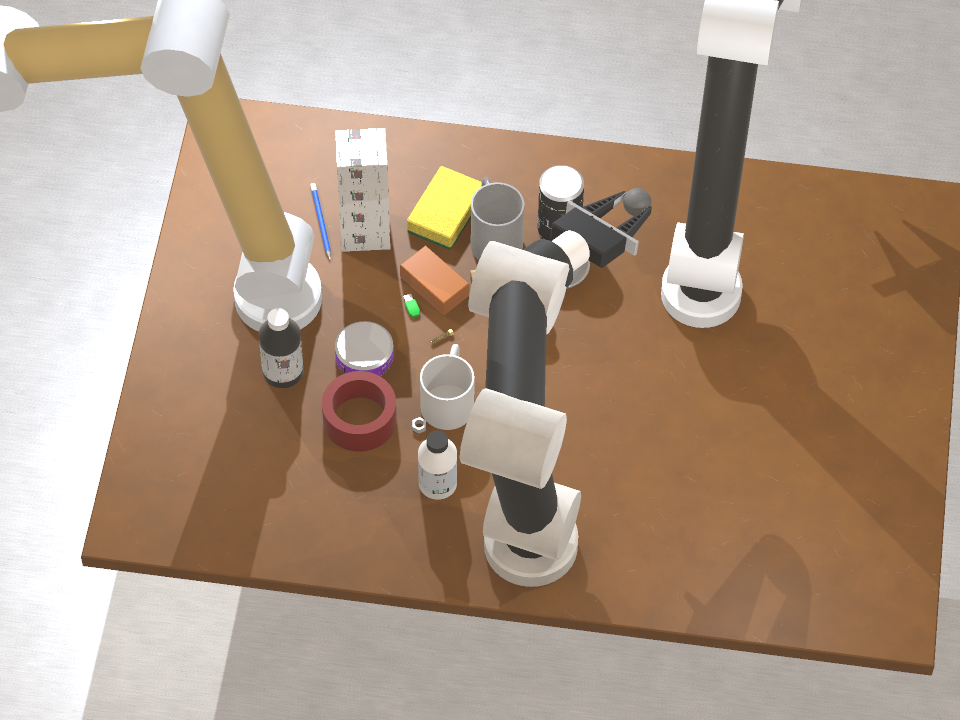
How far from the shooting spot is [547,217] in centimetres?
448.0

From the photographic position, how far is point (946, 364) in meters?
4.42

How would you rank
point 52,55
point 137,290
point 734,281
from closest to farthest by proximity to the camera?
point 52,55, point 734,281, point 137,290

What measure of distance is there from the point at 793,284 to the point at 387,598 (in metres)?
0.79

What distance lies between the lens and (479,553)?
4.25 m

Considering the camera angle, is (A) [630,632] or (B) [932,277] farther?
(B) [932,277]

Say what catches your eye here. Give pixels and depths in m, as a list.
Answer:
- mug (447, 390): 4.392 m

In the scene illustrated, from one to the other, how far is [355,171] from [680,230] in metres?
0.48

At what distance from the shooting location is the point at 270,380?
4.39 metres

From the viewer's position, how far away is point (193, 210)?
4567mm

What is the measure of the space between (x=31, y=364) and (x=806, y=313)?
142.5 centimetres

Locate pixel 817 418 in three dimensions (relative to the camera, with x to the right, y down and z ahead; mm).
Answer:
(487, 84, 4374)

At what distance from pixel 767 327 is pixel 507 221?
422 millimetres

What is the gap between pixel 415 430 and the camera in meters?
4.36

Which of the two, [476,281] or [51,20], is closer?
[476,281]

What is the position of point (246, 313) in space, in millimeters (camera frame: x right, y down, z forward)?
(-341, -68, 4429)

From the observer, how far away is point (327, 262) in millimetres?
4517

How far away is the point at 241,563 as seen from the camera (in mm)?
4241
